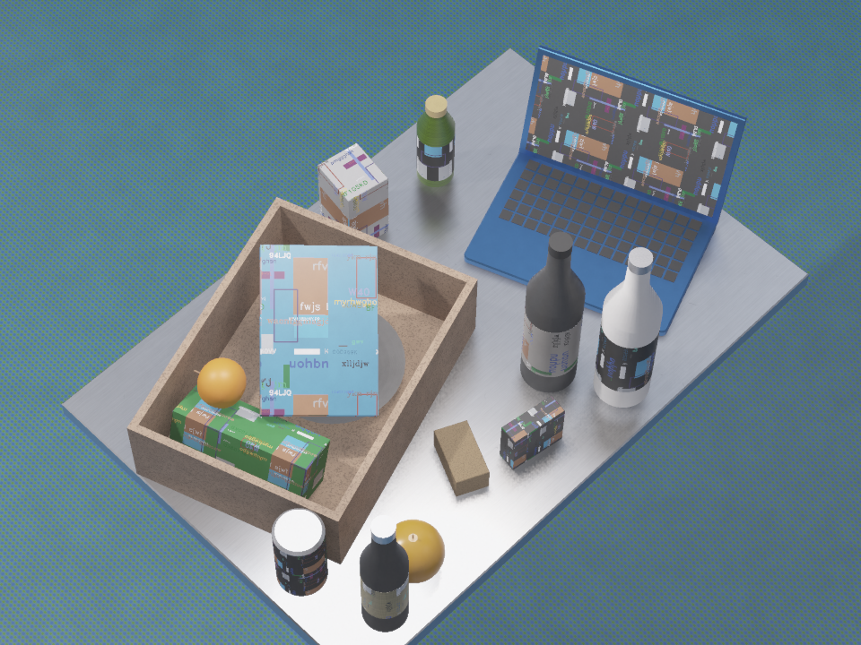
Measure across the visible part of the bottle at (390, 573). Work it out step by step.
True size ≈ 5.8 cm
Edges: (360, 573), (408, 573)
Size in the image = 408 - 360 = 48 px
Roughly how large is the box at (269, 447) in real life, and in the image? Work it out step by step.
True size ≈ 20.6 cm
Edges: (177, 406), (323, 471)
Size in the image = sqrt((323 - 177)^2 + (471 - 406)^2) = 160 px
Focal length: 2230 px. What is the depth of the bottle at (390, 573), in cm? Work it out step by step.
Depth = focal length * true size / size in the image = 2230 * 5.8 / 48 = 269.5 cm
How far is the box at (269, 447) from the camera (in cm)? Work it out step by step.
Depth = focal length * true size / size in the image = 2230 * 20.6 / 160 = 287.1 cm
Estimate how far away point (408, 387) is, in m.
2.848
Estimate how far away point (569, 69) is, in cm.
306.2
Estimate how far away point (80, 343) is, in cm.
400.1
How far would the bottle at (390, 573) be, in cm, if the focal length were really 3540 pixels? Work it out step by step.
Depth = focal length * true size / size in the image = 3540 * 5.8 / 48 = 427.8 cm
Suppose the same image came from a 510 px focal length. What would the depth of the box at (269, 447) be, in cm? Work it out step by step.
Depth = focal length * true size / size in the image = 510 * 20.6 / 160 = 65.7 cm
